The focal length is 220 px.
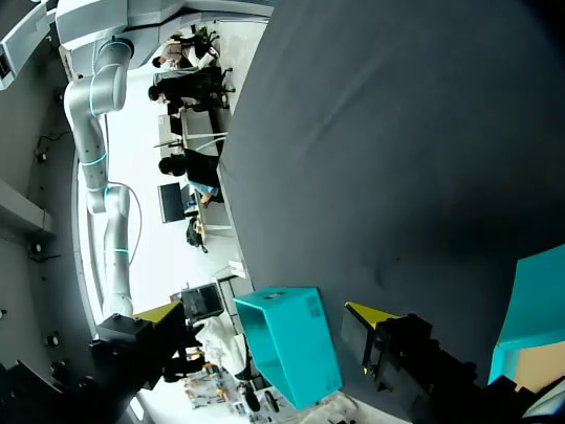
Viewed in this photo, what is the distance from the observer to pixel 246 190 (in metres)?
0.805

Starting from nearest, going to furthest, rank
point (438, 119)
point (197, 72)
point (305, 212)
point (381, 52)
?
point (438, 119)
point (381, 52)
point (305, 212)
point (197, 72)

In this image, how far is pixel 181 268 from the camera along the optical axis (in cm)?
285.1

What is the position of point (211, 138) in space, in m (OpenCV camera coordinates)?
(-1.183, -1.255, 3.468)

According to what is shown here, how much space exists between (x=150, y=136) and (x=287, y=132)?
373.5 cm

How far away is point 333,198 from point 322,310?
0.886 ft

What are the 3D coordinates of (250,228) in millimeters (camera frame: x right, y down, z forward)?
(-127, 66, 863)

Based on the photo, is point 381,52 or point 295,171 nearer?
point 381,52

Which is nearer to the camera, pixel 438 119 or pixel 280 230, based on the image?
pixel 438 119

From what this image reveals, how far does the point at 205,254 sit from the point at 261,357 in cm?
256.9

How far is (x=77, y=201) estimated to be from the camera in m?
2.135

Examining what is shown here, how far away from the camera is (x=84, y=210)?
7.271 ft

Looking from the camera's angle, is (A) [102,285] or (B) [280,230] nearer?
(B) [280,230]

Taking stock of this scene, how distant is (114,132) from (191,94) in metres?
1.631

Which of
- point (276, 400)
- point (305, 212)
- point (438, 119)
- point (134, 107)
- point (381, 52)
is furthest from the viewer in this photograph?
point (134, 107)

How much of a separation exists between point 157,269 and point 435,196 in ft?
10.679

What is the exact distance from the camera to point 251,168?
28.76 inches

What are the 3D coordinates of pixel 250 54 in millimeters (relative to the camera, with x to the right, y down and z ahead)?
(-350, -1932, 2193)

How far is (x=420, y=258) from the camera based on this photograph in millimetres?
252

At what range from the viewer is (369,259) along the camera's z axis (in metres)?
0.340

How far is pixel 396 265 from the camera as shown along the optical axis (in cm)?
29.0

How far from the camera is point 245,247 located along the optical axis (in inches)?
37.77

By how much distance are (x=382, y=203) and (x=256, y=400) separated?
2790 millimetres
